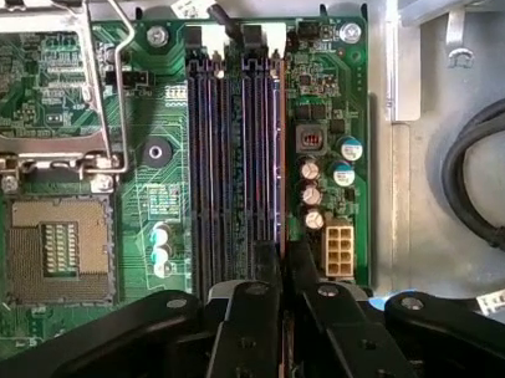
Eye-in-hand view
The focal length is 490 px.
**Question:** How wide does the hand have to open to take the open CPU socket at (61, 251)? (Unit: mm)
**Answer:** 40 millimetres

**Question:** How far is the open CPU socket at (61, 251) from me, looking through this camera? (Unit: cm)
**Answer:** 18.6 centimetres

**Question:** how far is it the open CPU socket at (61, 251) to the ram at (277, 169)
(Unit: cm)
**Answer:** 8.9 centimetres

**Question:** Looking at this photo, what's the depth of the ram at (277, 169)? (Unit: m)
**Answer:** 0.171 metres

